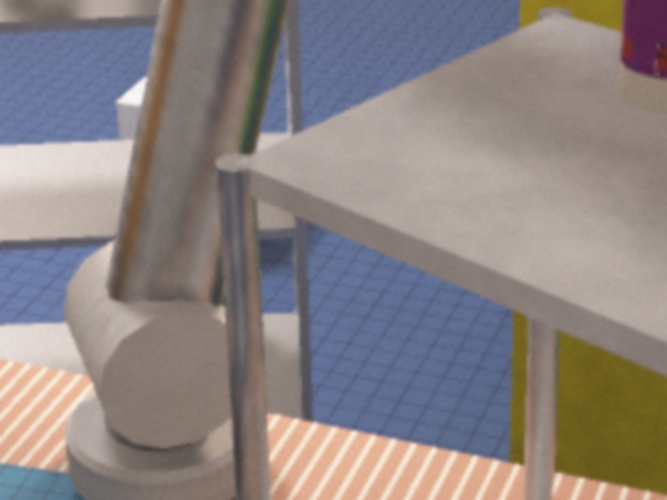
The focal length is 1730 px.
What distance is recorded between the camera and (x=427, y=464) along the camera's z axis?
3.482ft

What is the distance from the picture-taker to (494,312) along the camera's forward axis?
2.85m

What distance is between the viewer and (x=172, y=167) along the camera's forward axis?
94.0cm

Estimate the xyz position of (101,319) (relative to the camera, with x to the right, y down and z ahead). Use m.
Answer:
(-0.132, 0.040, 0.984)

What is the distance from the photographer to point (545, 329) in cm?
90.4

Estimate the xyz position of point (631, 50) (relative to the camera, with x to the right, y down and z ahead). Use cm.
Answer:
(12.4, -8.3, 72.4)

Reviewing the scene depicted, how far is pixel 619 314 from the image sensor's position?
587 millimetres

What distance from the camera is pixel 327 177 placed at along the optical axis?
0.68 meters

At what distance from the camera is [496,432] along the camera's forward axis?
2560 millimetres

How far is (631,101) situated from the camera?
73.4 cm

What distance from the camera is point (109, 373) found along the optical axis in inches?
37.88
